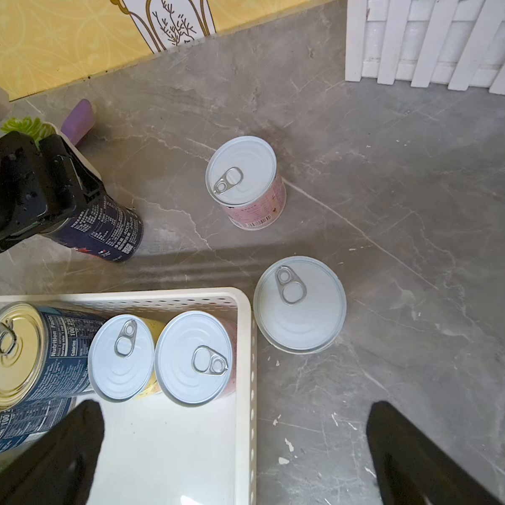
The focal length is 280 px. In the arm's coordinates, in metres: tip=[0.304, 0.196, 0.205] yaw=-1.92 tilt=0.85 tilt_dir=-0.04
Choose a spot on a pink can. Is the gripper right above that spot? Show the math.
Pink can: at (243, 182)
Where the gripper would land: (297, 381)
Offset right in the picture ≈ -0.034 m
Offset up in the picture ≈ 0.176 m
Picture right, in the arm's axes = (cos(yaw), sin(yaw)) = (cos(-1.92), sin(-1.92)) = (-0.342, -0.940)
Picture up, in the arm's axes = (-sin(yaw), cos(yaw)) = (0.940, -0.342)
Move = offset right × picture right + offset up × picture up = -0.034 × (-0.342, -0.940) + 0.176 × (0.940, -0.342) = (0.177, -0.028) m
New position = tip + move = (0.304, 0.196) + (0.177, -0.028) = (0.481, 0.168) m
Length of the move = √(0.177² + (-0.028)²) = 0.179 m
Lined up (within 0.02 m)? 0.179 ≥ 0.02, so no
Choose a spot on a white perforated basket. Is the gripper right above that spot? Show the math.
White perforated basket: at (248, 393)
Where the gripper would land: (297, 381)
Offset right in the picture ≈ -0.027 m
Offset up in the picture ≈ -0.005 m
Picture right, in the arm's axes = (cos(yaw), sin(yaw)) = (cos(-1.92), sin(-1.92)) = (-0.342, -0.940)
Picture up, in the arm's axes = (-sin(yaw), cos(yaw)) = (0.940, -0.342)
Move = offset right × picture right + offset up × picture up = -0.027 × (-0.342, -0.940) + (-0.005) × (0.940, -0.342) = (0.005, 0.027) m
New position = tip + move = (0.304, 0.196) + (0.005, 0.027) = (0.309, 0.223) m
Length of the move = √(0.005² + 0.027²) = 0.027 m
Lined up (within 0.02 m)? 0.027 ≥ 0.02, so no
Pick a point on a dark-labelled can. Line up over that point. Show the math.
Dark-labelled can: at (106, 229)
Where the gripper would land: (297, 381)
Offset right in the picture ≈ -0.191 m
Offset up in the picture ≈ 0.143 m
Picture right, in the arm's axes = (cos(yaw), sin(yaw)) = (cos(-1.92), sin(-1.92)) = (-0.342, -0.940)
Picture up, in the arm's axes = (-sin(yaw), cos(yaw)) = (0.940, -0.342)
Move = offset right × picture right + offset up × picture up = -0.191 × (-0.342, -0.940) + 0.143 × (0.940, -0.342) = (0.200, 0.131) m
New position = tip + move = (0.304, 0.196) + (0.200, 0.131) = (0.504, 0.327) m
Length of the move = √(0.200² + 0.131²) = 0.239 m
Lined up before moving (within 0.02 m)? 0.239 ≥ 0.02, so no
